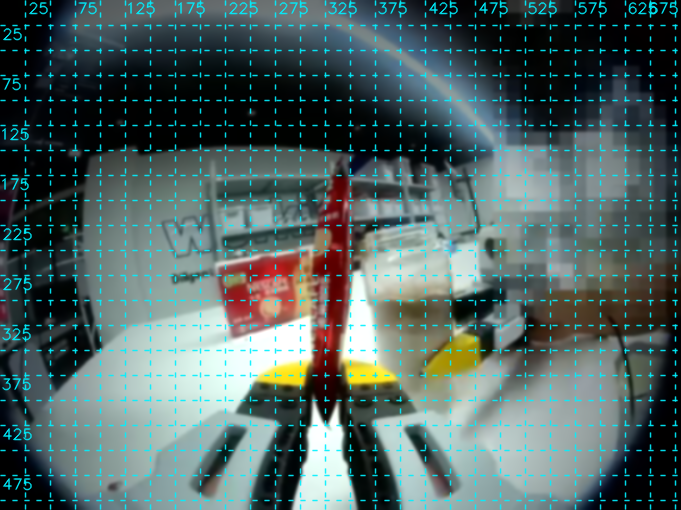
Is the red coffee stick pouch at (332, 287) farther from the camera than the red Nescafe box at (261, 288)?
No.

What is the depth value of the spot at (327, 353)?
8.9 centimeters.

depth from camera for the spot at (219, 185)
203.4 centimeters.

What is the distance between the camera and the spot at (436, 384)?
16.6 centimeters.

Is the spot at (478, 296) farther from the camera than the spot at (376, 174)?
No.

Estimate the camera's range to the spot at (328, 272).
9.5 centimeters.

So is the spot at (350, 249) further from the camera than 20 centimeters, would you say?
No.

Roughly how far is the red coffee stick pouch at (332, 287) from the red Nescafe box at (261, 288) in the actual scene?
45.3 centimeters.

